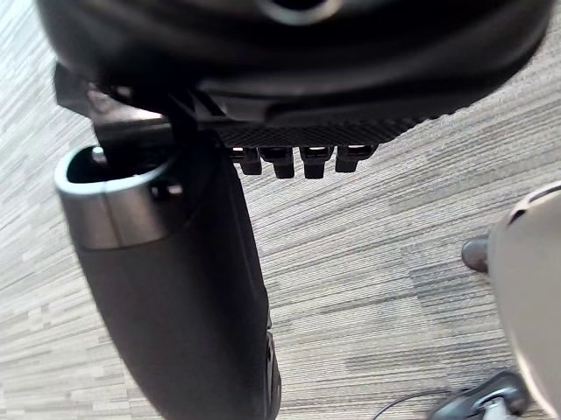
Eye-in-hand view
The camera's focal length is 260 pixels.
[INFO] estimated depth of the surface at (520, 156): 49.4 centimetres
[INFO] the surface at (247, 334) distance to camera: 6.4 centimetres
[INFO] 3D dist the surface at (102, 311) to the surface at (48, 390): 151.6 centimetres
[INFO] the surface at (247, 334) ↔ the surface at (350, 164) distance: 10.1 centimetres
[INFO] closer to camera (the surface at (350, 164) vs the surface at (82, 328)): the surface at (350, 164)
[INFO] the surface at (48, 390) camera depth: 103.5 centimetres
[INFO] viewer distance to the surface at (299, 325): 66.3 centimetres
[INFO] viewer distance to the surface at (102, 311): 5.4 centimetres
